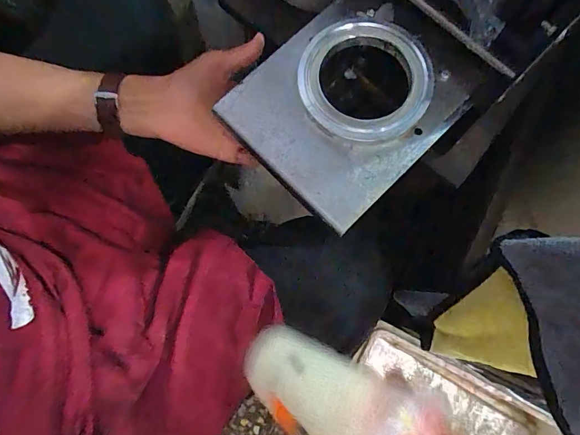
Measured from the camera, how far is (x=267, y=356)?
0.276 meters

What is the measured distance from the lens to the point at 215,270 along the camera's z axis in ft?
1.356

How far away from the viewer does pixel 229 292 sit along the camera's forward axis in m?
0.398

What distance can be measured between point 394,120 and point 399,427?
0.258 m

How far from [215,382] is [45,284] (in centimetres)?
21.0

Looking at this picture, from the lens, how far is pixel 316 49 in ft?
1.220

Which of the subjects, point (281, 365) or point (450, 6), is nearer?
point (281, 365)

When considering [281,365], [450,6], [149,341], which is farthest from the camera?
[149,341]

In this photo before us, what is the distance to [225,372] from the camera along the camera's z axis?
390 mm

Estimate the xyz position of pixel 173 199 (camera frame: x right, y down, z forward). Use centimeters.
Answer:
(-15.9, -2.5, 53.8)

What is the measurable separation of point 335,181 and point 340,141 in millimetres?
38

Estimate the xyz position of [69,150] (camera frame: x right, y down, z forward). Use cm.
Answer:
(-24.3, -7.4, 43.4)

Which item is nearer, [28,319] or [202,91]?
[28,319]

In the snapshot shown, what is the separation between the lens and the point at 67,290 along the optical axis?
1.395ft

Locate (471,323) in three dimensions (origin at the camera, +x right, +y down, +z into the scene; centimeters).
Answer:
(15.0, 8.7, 32.1)

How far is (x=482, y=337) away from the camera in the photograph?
0.309 metres

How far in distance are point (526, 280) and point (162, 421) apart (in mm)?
355

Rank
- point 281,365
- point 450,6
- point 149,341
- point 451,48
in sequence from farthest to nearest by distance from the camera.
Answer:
1. point 149,341
2. point 451,48
3. point 450,6
4. point 281,365

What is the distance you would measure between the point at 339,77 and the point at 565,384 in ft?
1.258

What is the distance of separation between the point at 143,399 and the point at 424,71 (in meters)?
0.425

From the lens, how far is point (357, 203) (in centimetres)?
35.6

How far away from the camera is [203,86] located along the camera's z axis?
420mm
